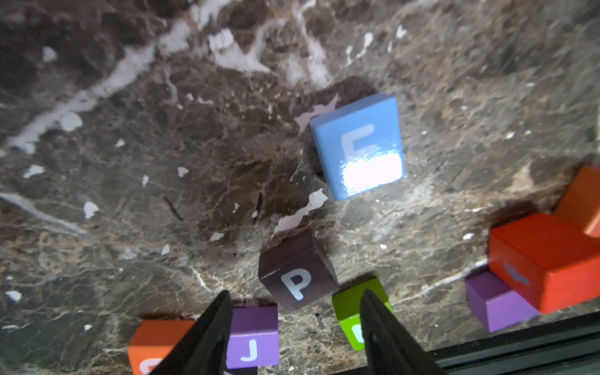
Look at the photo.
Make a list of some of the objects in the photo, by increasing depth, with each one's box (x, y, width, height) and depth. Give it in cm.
blue cube: [310, 94, 94, 106]; 7.6 cm
dark brown cube: [259, 229, 80, 82]; 9.5 cm
purple cube: [226, 306, 53, 63]; 11.1 cm
orange cube: [128, 320, 67, 55]; 11.3 cm
green cube: [332, 278, 61, 73]; 11.8 cm
purple cube: [466, 271, 73, 61]; 11.8 cm

